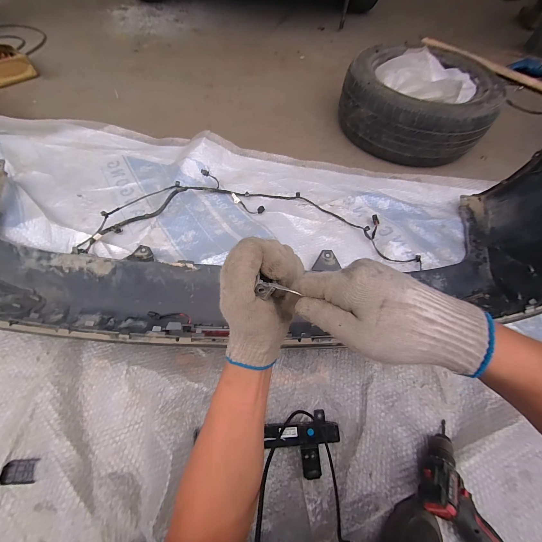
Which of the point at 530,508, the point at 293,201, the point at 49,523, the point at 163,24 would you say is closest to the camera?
the point at 49,523

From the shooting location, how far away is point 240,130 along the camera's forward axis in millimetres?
1133

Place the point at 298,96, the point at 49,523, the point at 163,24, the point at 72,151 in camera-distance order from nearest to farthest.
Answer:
the point at 49,523
the point at 72,151
the point at 298,96
the point at 163,24

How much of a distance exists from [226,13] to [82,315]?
2.245 metres

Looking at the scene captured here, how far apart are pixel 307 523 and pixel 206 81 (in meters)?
1.734

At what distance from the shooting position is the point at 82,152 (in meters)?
0.985

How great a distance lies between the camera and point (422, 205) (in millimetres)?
928

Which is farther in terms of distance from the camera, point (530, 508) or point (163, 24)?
point (163, 24)

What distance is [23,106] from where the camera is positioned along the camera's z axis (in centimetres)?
113.6

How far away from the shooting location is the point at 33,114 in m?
1.109

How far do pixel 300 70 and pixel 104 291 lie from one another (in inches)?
60.55

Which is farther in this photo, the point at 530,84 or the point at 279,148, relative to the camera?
the point at 530,84

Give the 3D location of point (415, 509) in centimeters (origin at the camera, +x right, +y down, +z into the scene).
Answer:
(27.2, 44.7, 46.9)

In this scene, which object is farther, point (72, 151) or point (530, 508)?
point (72, 151)

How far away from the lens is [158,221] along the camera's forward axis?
824 mm

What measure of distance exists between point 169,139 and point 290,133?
51.8 centimetres

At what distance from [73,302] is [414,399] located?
90.0 centimetres

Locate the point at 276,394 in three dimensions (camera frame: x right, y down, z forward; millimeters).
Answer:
(14, 292, 589)

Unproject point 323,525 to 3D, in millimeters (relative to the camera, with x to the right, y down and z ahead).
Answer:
(95, 463, 454)

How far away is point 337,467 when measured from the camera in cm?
52.3

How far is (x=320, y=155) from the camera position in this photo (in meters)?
1.047

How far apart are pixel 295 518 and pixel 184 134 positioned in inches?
51.04

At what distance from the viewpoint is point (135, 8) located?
1759 millimetres
